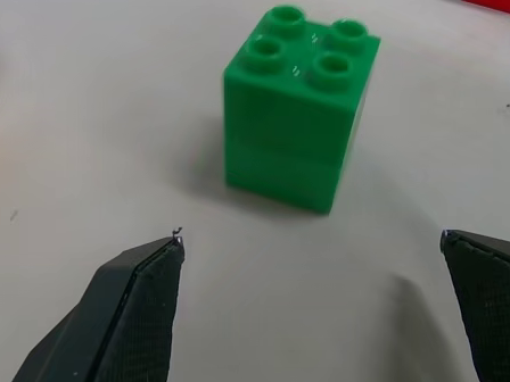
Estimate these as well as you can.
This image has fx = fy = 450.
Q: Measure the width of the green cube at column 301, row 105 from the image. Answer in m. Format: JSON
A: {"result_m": 0.031}
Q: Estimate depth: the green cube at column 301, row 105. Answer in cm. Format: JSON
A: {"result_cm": 9.9}
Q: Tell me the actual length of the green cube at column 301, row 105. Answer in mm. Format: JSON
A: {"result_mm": 46}
